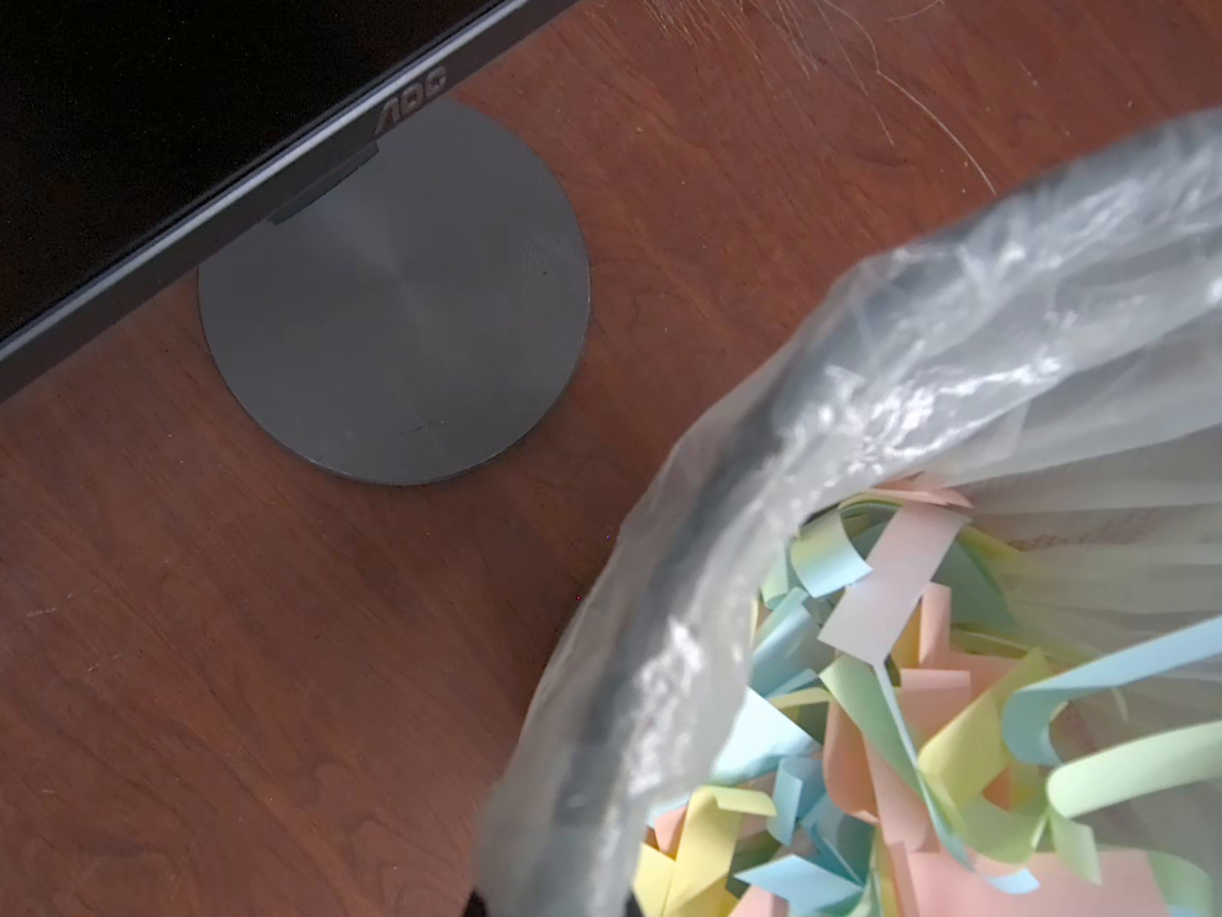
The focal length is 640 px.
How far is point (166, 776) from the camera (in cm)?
29.5
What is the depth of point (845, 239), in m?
0.356
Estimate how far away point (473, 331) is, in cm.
32.5
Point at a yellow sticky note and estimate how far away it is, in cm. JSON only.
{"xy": [661, 867], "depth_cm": 19.5}
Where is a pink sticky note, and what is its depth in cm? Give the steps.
Location: (865, 625)
Edges: (848, 654), (933, 507)
Size in pixels = sqrt((933 - 848)^2 + (654 - 507)^2) = 170 px
Real size: about 5.5 cm
Distance = focal length * real size / size in pixels = 640 * 5.5 / 170 = 20.7 cm
